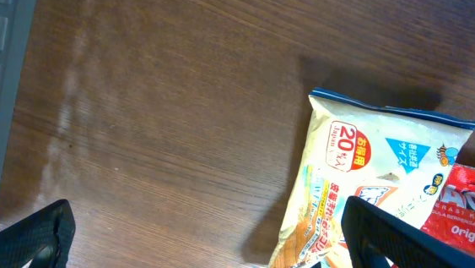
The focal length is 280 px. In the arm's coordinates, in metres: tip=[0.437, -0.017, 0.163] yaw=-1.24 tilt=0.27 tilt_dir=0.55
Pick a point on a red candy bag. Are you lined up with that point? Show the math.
Red candy bag: pixel (451, 224)
Going straight down, the gripper lands at: (219, 117)
Offset right in the picture ≈ 0.208 m
Offset up in the picture ≈ -0.085 m
Picture right, in the arm's axes = (cos(yaw), sin(yaw)) = (cos(-1.24), sin(-1.24)) = (0.325, -0.946)
Picture up, in the arm's axes = (-sin(yaw), cos(yaw)) = (0.946, 0.325)
Move = offset right × picture right + offset up × picture up = 0.208 × (0.325, -0.946) + (-0.085) × (0.946, 0.325) = (-0.013, -0.224) m
Target = tip + move = (0.437, -0.017) + (-0.013, -0.224) = (0.424, -0.241) m
Length of the move = √((-0.013)² + (-0.224)²) = 0.224 m
Lined up (within 0.02 m)? 0.224 ≥ 0.02, so no
